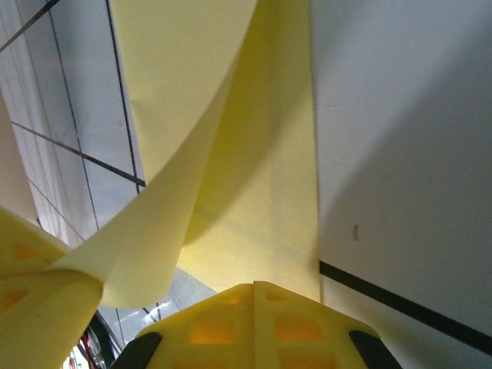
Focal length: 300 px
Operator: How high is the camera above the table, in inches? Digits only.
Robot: 2.4
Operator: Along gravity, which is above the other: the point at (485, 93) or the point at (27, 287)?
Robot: point at (27, 287)
